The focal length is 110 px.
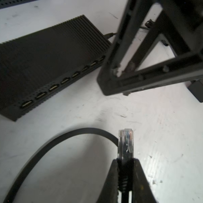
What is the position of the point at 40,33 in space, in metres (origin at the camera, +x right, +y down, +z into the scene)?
(-0.071, -0.076, 0.154)

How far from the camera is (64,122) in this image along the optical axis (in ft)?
0.470

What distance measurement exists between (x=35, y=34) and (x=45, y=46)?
0.021 m

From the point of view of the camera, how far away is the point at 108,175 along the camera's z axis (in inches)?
3.02

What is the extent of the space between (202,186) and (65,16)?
0.312 metres

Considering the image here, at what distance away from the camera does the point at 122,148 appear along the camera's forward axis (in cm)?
9.2

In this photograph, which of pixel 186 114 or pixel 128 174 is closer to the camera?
pixel 128 174

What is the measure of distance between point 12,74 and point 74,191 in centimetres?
12.3

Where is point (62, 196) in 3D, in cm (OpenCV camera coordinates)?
(-3.5, 8.3, 11.8)

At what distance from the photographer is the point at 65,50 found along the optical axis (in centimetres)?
14.9

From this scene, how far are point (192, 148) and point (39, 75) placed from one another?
0.210 m

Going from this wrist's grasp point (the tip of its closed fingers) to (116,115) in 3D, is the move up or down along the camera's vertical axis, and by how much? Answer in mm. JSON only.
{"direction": "up", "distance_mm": 32}

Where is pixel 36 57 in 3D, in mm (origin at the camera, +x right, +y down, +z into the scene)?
(-68, -45, 141)

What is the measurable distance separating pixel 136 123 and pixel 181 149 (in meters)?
0.071

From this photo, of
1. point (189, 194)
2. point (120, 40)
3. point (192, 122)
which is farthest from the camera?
point (192, 122)

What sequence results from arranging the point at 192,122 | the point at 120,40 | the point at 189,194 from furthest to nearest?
the point at 192,122 > the point at 189,194 > the point at 120,40

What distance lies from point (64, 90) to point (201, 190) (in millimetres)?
209

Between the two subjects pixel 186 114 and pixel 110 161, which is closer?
pixel 110 161

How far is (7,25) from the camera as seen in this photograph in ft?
0.611

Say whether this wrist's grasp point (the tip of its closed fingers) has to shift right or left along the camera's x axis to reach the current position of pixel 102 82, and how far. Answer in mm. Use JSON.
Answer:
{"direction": "left", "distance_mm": 18}

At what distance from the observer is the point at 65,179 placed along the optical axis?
12.3cm

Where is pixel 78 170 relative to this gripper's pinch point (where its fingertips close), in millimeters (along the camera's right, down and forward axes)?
(-41, 18, 33)

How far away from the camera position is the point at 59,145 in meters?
0.134

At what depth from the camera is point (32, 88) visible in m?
0.127

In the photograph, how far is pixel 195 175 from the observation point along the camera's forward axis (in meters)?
0.128

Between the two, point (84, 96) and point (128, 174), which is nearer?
point (128, 174)

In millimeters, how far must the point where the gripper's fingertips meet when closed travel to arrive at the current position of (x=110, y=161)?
41
